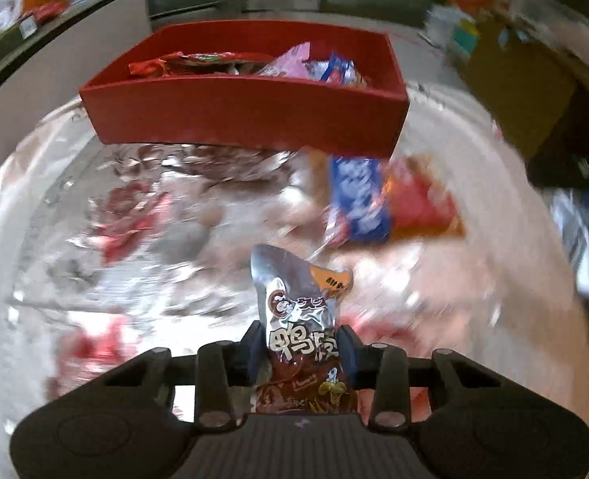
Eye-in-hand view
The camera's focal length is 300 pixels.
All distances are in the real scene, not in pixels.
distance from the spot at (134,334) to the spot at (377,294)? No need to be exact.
About 15cm.
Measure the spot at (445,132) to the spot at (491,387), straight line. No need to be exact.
About 29cm.
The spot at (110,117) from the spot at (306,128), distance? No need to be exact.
About 18cm.
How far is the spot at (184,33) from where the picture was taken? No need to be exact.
About 30cm.
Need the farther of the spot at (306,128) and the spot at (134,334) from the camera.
The spot at (306,128).
